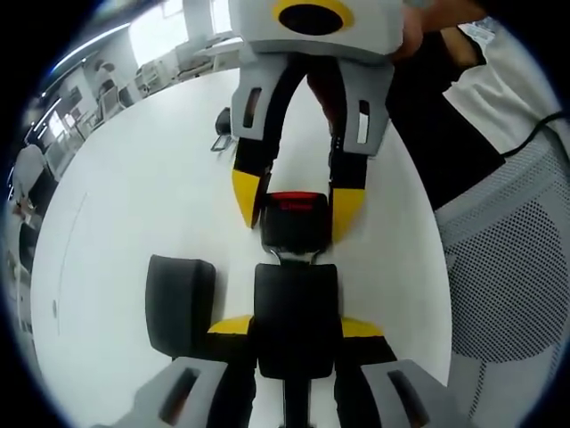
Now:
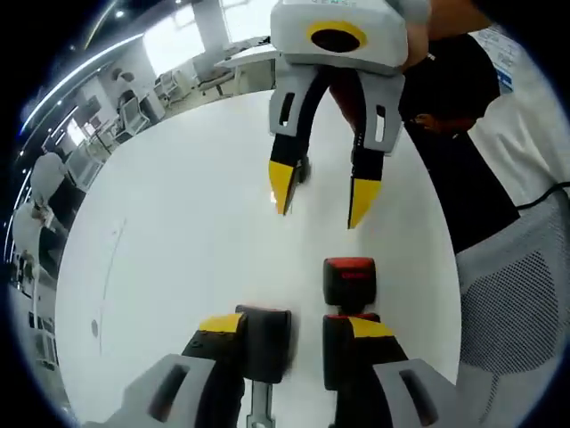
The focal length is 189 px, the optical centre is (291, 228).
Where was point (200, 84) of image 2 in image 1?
[180, 73]
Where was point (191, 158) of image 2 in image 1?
[152, 127]
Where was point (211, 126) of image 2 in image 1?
[177, 99]
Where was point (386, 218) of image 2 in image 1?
hidden
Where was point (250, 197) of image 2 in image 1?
[198, 151]
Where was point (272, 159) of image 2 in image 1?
moved
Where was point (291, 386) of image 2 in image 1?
hidden
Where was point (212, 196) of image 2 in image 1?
[162, 155]
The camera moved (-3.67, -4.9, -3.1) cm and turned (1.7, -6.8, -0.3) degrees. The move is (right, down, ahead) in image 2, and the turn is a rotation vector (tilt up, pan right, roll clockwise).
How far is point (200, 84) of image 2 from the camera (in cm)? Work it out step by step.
In image 1: (180, 73)
Lens distortion: too large to triangulate
Estimated depth: about 160.6 cm
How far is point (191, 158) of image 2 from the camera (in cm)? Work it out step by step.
In image 1: (152, 127)
Lens distortion: too large to triangulate
Estimated depth: about 31.2 cm
